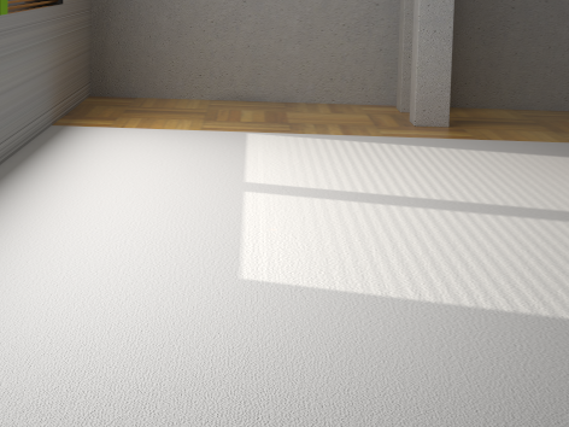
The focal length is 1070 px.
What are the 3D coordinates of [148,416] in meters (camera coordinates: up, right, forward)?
(-0.40, -0.27, 2.18)

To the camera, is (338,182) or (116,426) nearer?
(116,426)

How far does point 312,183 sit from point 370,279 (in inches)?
53.9

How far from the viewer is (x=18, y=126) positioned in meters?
4.97

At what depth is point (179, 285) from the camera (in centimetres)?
304

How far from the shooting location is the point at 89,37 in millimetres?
7027

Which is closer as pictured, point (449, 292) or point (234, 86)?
point (449, 292)

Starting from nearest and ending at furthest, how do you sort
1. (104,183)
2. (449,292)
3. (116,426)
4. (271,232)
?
(116,426)
(449,292)
(271,232)
(104,183)

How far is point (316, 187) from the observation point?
4458mm

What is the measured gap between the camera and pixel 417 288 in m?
3.13

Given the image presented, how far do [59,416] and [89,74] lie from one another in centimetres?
521

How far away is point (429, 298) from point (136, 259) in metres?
0.87

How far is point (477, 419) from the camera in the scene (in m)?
2.28

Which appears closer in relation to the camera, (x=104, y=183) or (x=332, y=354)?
(x=332, y=354)

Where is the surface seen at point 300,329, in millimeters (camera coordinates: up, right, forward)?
(-284, 37, 2735)

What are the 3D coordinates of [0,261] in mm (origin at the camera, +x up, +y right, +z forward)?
(-147, -849, 3180)

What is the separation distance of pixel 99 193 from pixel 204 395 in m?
1.99

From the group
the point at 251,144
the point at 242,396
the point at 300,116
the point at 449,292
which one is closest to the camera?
the point at 242,396

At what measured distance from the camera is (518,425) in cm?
226

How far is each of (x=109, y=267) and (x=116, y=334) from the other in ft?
1.91

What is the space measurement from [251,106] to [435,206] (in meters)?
2.90

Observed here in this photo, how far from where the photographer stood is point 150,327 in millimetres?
2688

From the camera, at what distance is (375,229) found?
379 centimetres
